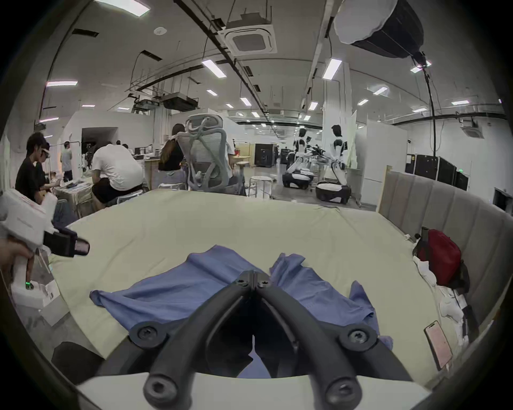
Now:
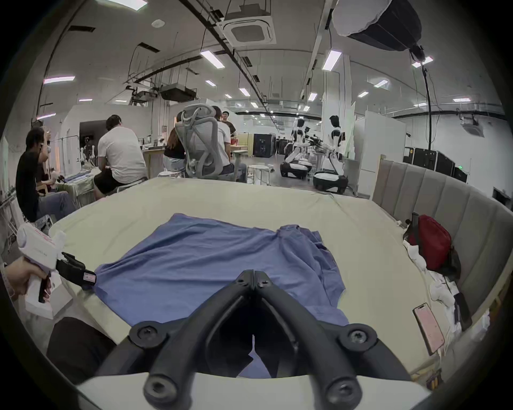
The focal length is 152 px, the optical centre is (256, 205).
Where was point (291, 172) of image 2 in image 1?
[293, 182]
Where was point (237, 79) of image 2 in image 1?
[239, 88]
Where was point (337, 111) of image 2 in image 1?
[338, 120]
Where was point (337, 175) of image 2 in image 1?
[340, 185]
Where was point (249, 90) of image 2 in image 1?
[250, 100]
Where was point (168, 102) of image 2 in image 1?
[169, 111]
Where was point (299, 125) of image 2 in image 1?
[300, 134]
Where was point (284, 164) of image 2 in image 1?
[286, 174]
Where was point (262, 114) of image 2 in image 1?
[263, 124]
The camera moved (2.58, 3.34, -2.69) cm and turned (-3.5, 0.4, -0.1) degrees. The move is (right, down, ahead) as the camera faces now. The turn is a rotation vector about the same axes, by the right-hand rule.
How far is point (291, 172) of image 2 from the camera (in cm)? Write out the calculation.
In image 1: (293, 182)
Lens distortion: small
With the camera's turn undone = (293, 182) rotated by (3.5, -0.4, 0.1) degrees = (292, 173)
Shift in x = 292 - 291 = 1 px, too small to triangulate
Depth ≈ 363.6 cm
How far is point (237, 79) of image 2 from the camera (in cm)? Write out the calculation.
In image 1: (239, 88)
Lens distortion: too large to triangulate
Depth ≈ 553.2 cm
